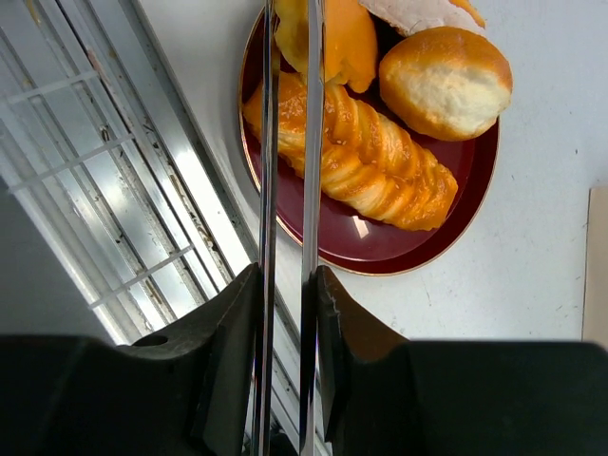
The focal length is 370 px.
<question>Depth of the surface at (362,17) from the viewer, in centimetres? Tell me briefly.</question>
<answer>29.9 centimetres, roughly.</answer>
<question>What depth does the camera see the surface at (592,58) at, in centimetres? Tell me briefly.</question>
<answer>Estimated at 52.1 centimetres.</answer>
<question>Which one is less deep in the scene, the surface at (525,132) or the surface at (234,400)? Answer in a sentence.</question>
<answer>Pretty sure it's the surface at (234,400).</answer>
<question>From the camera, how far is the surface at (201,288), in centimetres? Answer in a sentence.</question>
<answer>I'd estimate 32.3 centimetres.</answer>
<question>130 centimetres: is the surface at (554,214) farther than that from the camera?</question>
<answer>no</answer>
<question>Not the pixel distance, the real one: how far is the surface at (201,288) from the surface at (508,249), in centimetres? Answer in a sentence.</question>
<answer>They're about 39.3 centimetres apart.</answer>
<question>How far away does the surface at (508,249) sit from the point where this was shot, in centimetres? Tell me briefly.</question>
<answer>Close to 48.5 centimetres.</answer>
